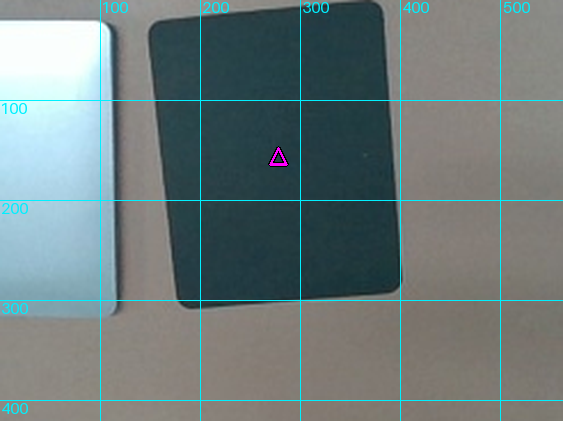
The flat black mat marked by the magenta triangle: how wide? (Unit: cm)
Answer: About 16.3 centimeters
